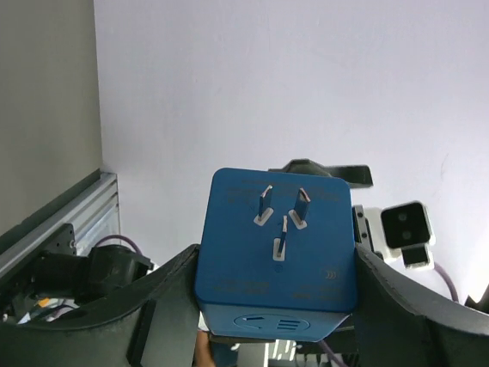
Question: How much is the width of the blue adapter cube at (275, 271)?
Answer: Somewhere near 5.7 cm.

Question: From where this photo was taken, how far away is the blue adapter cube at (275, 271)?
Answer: Estimated at 12.2 cm.

